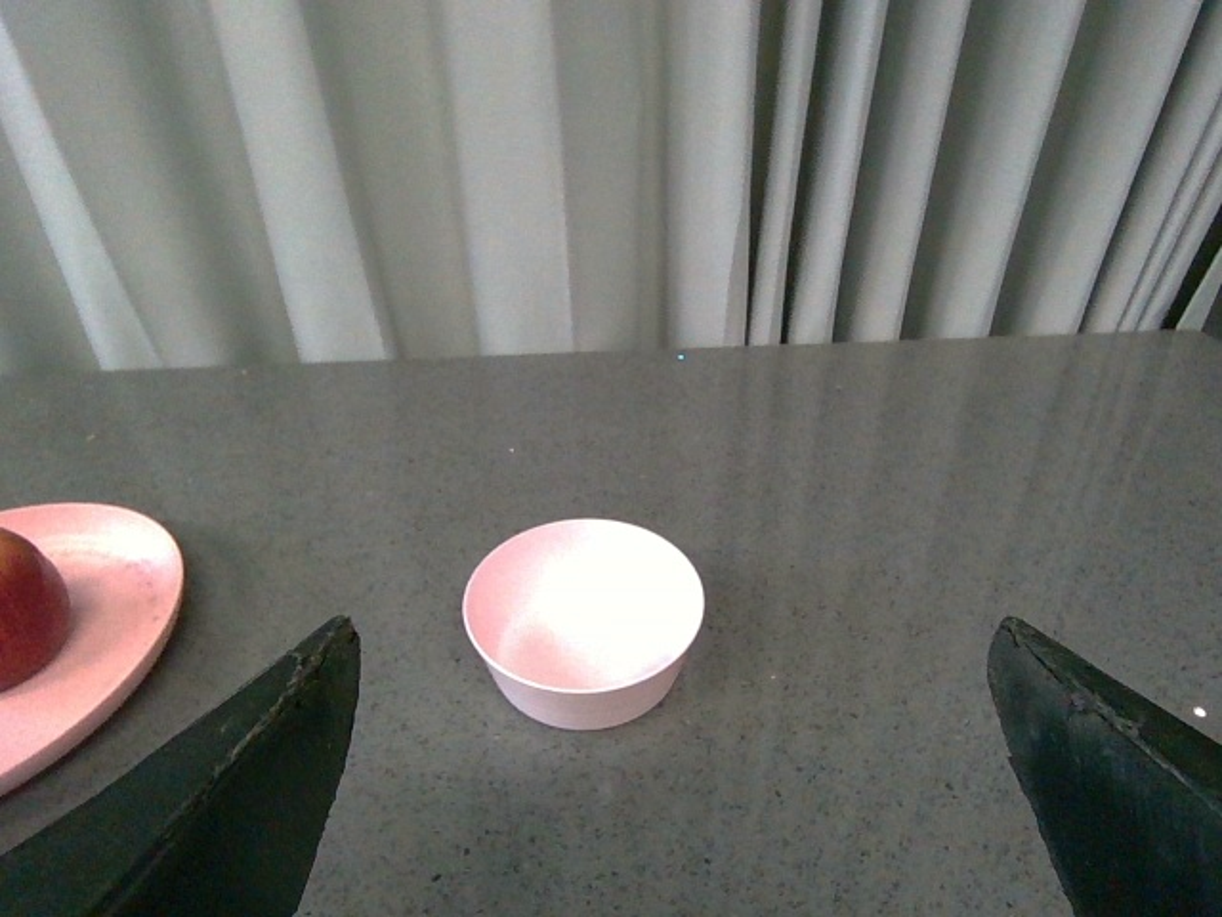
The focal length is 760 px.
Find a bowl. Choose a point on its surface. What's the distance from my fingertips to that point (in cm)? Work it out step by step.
Where the fingertips would meet: at (671, 638), depth ≈ 10.0 cm
Bowl: at (583, 623), depth ≈ 42.7 cm
Ahead = object depth − fingertip depth = 42.7 − 10.0 = 32.7 cm
Right of the fingertips ≈ -2.4 cm
Down from the fingertips ≈ 6.5 cm
Total distance = √(ahead² + right² + down²) = √(32.7² + (-2.4)² + 6.5²) = 33.4 cm
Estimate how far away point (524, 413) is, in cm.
63.3
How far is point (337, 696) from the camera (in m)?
0.092
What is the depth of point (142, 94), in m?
0.591
